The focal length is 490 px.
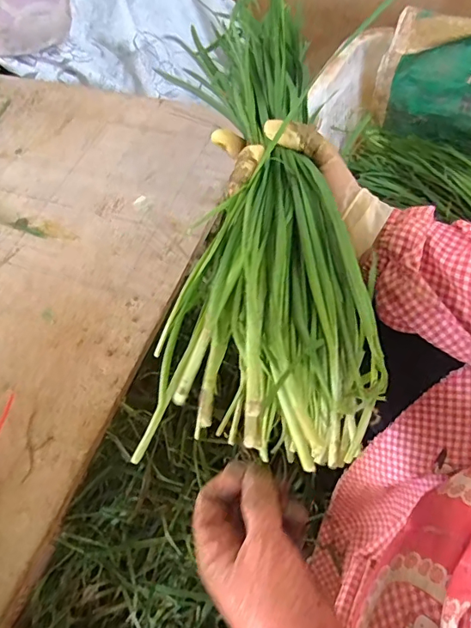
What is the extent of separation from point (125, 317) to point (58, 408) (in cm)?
10.6

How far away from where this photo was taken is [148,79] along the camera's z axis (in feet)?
3.114

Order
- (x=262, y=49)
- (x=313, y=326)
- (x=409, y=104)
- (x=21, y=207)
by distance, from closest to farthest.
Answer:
1. (x=313, y=326)
2. (x=262, y=49)
3. (x=21, y=207)
4. (x=409, y=104)

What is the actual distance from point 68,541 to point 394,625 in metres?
0.482

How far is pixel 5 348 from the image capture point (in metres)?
0.496

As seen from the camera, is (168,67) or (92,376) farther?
(168,67)

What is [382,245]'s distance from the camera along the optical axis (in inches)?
14.56

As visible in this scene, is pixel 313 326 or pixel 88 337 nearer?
pixel 313 326

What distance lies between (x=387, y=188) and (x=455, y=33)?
238 millimetres

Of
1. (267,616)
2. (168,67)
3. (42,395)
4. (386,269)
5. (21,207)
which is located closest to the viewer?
(267,616)

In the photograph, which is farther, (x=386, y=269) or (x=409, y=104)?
(x=409, y=104)

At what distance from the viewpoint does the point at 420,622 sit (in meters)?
0.295

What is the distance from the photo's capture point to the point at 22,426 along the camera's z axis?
45.3 centimetres

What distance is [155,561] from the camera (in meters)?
0.601

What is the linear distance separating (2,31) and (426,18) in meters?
0.620

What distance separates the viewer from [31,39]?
760 mm

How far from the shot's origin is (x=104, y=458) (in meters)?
0.684

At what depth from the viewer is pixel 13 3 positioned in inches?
28.45

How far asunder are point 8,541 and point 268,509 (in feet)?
0.790

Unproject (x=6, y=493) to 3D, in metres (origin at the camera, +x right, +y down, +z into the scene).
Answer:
(-0.194, 0.152, 0.425)

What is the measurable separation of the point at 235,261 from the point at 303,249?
0.181 feet

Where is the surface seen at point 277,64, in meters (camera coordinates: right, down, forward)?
(0.036, -0.213, 0.405)

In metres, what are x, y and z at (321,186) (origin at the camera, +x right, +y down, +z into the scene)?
(0.064, -0.095, 0.358)
